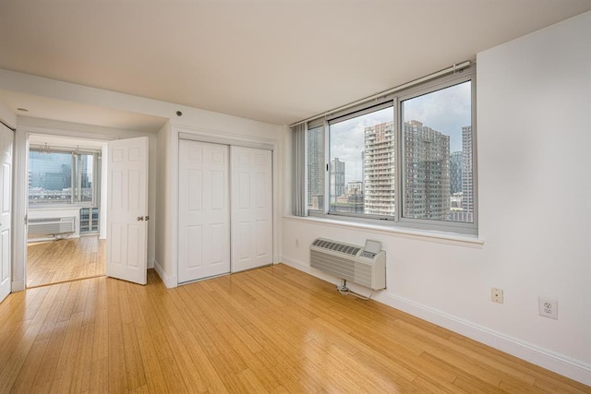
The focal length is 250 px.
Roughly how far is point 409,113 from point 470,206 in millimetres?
1210

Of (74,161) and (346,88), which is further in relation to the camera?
(74,161)

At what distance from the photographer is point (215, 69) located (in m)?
2.46

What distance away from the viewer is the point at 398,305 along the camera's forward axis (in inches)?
108

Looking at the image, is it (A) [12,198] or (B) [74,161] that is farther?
(B) [74,161]

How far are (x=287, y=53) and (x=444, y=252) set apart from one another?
2288mm

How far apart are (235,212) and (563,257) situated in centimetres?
360

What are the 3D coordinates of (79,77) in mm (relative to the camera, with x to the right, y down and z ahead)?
(-2200, -1215, 2596)

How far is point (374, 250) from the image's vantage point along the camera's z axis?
9.59 feet

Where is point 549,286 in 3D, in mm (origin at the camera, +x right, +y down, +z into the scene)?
(1832, 645, 1832)

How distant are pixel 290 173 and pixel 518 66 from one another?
314 cm

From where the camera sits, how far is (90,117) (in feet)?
10.9

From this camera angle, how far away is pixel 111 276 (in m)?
3.76

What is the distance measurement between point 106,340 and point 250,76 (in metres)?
2.76

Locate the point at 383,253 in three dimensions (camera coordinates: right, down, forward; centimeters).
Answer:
(99, 63, 287)

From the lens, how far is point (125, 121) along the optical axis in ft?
11.5

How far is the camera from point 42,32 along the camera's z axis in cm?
187

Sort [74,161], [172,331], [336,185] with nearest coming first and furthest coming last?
[172,331] < [336,185] < [74,161]

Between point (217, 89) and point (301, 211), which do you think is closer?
point (217, 89)

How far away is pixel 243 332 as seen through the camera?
2.32 meters

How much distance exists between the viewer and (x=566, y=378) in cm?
174

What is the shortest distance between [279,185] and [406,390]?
11.1 ft

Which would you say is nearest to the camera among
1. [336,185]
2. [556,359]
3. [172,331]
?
[556,359]
